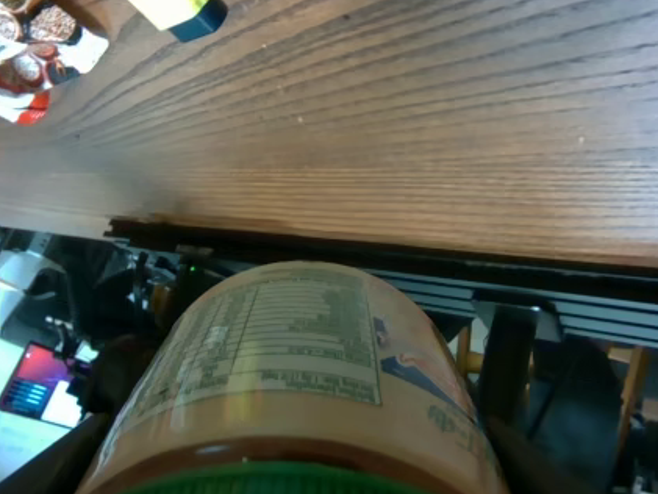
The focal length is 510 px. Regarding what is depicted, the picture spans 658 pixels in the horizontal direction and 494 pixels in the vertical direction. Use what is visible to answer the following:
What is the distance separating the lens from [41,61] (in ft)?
0.77

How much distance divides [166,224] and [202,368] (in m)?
0.41

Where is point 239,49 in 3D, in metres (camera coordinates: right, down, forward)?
(-0.037, -0.082, 0.209)

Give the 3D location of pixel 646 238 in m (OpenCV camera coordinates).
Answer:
(0.141, -0.004, 0.232)

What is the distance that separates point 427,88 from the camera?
0.19 m

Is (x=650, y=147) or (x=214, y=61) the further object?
(x=214, y=61)

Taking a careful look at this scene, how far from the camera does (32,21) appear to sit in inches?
8.23

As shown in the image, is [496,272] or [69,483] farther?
[496,272]

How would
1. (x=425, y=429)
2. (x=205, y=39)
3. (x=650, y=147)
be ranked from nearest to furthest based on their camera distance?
(x=425, y=429), (x=650, y=147), (x=205, y=39)

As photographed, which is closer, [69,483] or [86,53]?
[69,483]

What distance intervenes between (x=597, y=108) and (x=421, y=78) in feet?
0.20

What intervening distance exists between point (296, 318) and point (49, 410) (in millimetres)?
4110

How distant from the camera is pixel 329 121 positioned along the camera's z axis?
23.3cm

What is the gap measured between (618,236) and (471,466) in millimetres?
211

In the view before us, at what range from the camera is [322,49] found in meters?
0.19

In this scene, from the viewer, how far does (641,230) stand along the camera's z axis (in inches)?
8.97

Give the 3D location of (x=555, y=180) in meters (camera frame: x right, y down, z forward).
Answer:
(0.095, -0.028, 0.218)

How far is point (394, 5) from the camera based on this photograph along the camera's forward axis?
0.540 feet

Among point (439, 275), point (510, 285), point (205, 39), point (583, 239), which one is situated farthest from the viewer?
point (439, 275)

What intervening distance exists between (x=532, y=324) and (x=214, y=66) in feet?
0.75

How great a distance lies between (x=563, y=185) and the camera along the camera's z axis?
21.8 cm

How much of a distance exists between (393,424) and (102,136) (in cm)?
33.1

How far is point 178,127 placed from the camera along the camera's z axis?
0.29 metres
